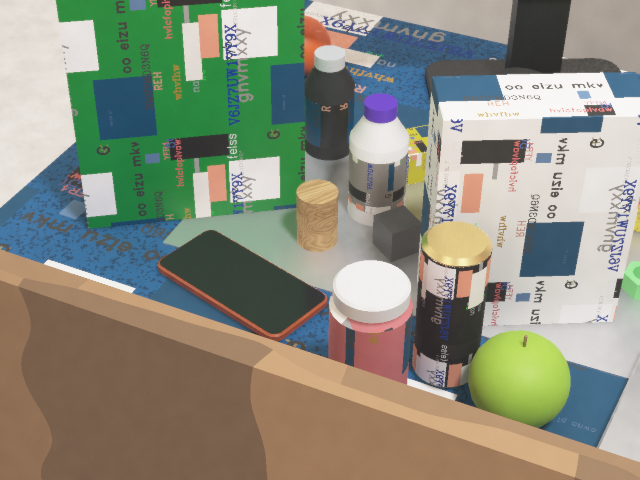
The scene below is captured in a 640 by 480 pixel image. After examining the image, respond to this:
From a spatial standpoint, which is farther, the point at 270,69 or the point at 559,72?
the point at 559,72

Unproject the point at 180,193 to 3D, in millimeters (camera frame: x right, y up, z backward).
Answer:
(-129, 43, -1103)

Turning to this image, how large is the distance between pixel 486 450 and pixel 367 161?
1.923 ft

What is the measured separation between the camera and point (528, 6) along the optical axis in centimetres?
122.1

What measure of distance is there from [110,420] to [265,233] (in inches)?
19.64

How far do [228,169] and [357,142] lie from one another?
12.3 centimetres

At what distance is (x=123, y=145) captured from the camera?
41.72 inches

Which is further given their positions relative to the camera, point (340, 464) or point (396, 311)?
point (396, 311)

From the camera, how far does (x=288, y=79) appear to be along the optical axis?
104.8 cm

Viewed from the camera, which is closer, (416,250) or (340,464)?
(340,464)

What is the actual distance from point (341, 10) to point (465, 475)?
101.0 centimetres

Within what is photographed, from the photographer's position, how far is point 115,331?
57.6 centimetres

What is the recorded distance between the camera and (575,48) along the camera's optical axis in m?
1.55

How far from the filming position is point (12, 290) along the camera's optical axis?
0.59m

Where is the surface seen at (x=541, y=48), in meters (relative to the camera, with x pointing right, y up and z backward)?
(0.233, 0.202, -1.252)

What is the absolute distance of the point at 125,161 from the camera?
1.07 meters

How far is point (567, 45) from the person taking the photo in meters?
1.55
